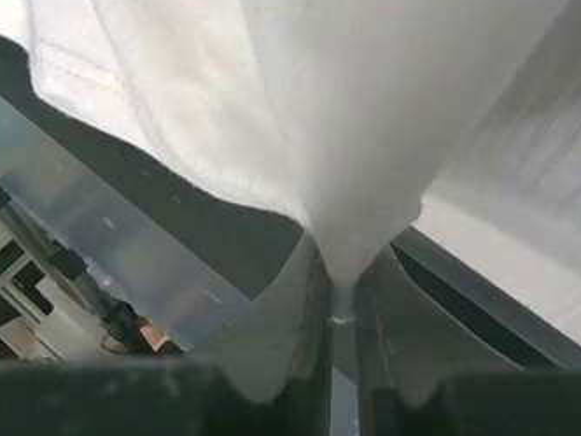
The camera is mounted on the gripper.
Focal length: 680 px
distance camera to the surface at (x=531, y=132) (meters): 0.114
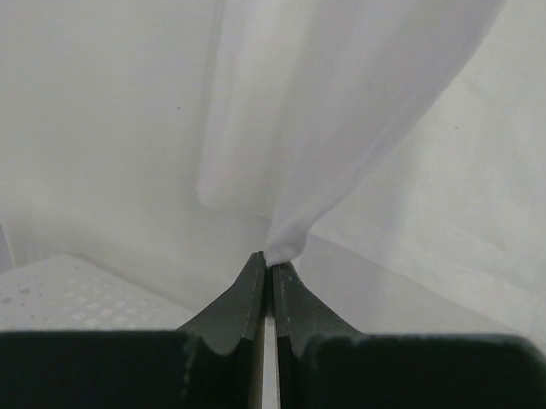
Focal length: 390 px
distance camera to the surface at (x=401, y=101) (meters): 0.183
